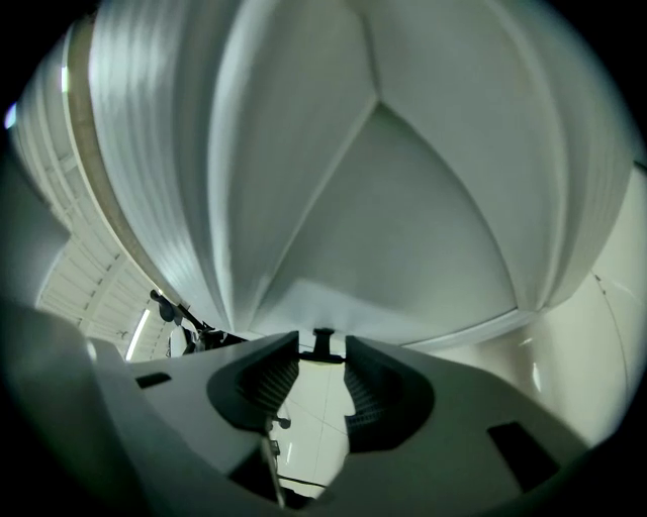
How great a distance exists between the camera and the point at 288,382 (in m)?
0.081

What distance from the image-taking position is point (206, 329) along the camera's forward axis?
28.53 inches

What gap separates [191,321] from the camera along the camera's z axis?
0.709 meters
